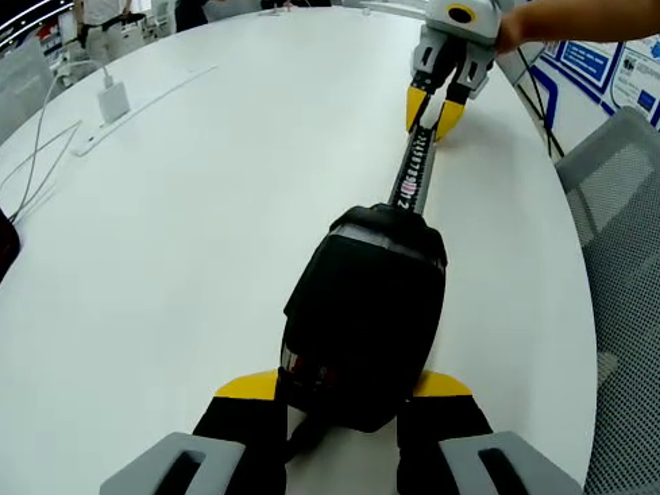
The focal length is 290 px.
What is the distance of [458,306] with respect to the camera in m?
0.17

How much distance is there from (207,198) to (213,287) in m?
0.08

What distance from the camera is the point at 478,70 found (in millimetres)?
225

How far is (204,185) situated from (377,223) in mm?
187

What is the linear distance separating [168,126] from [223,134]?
9.2 centimetres

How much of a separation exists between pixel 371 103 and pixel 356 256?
32.2 centimetres

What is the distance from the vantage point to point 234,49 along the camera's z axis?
0.52 m

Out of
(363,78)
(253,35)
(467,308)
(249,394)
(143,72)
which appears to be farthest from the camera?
(253,35)

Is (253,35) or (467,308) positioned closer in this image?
(467,308)

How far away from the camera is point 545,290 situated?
174mm

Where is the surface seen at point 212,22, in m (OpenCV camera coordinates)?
(-0.569, -1.023, 0.923)

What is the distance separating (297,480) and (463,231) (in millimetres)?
203

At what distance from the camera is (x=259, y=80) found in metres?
0.37

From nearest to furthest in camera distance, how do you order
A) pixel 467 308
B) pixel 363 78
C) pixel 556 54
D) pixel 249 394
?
1. pixel 249 394
2. pixel 467 308
3. pixel 363 78
4. pixel 556 54

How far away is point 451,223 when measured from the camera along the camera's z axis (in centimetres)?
21.0

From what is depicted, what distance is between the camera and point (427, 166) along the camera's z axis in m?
0.24

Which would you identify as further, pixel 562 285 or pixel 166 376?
pixel 562 285

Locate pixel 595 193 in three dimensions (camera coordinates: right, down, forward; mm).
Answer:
(326, -65, 232)

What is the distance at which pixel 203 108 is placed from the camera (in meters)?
0.31

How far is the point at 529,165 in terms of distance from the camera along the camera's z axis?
283mm

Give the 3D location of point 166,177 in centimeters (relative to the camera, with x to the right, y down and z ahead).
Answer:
(-15.2, -6.3, 22.8)

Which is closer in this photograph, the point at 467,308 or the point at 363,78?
the point at 467,308

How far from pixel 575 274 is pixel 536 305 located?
7.2cm
